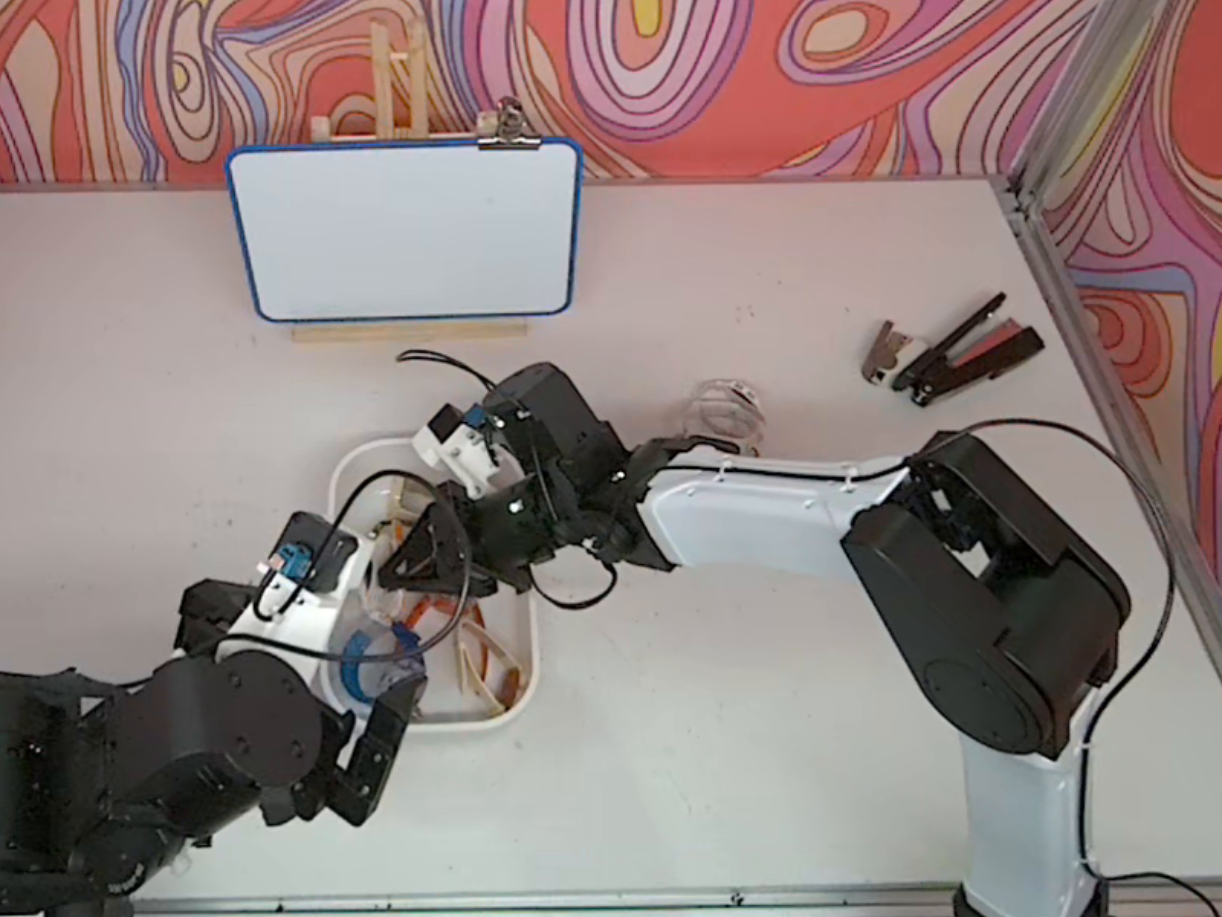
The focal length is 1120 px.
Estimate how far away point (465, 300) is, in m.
1.049
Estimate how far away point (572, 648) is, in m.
0.915
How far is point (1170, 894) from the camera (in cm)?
67.5
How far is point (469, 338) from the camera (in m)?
1.063
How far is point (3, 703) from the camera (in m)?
0.470
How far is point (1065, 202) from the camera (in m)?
1.217
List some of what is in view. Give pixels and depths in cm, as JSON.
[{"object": "black binder clip", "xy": [509, 135], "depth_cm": 90.8}, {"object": "black red pliers", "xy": [926, 370], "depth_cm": 104.5}, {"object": "white board blue rim", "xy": [326, 233], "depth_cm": 98.8}, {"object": "wooden board easel", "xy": [393, 84], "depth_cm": 90.6}]
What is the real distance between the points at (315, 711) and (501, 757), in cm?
41.8
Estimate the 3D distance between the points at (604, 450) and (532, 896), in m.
0.334
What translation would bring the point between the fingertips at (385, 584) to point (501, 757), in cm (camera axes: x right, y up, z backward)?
8.9, -12.3, 3.0
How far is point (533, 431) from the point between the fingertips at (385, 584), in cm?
21.1
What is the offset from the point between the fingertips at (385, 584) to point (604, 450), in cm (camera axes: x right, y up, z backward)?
15.6, 12.0, 10.9
